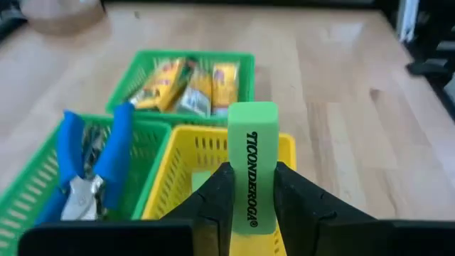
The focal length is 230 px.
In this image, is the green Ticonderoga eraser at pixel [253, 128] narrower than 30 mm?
yes
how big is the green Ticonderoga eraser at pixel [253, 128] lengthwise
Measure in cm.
5.8 cm
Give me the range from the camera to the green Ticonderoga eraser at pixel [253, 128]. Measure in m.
0.091 m
